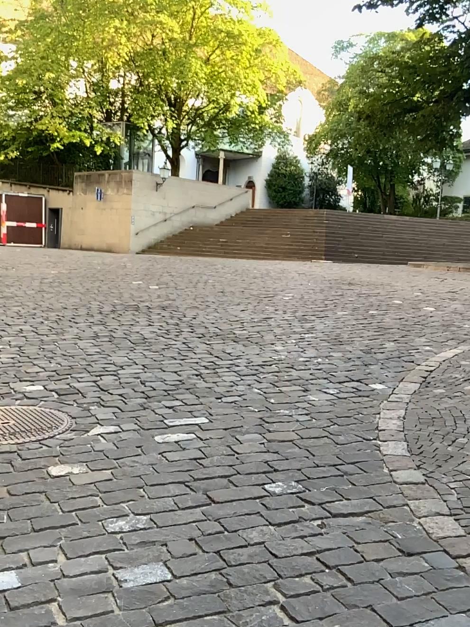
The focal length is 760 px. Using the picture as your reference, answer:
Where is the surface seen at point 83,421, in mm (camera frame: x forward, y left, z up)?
(4450, 890, -639)

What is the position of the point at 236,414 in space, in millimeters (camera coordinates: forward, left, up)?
(4765, -9, -641)

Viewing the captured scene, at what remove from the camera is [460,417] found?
478cm

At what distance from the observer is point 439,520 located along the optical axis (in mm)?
3281

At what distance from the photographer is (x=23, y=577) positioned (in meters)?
2.61

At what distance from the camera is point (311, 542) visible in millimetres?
3037

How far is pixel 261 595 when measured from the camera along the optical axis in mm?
2592

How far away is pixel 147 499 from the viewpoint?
337 centimetres

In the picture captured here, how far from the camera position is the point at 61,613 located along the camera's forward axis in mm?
2401

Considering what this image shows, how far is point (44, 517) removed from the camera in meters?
3.12

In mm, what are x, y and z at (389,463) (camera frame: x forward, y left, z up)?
(3999, -824, -807)

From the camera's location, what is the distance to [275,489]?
359 cm
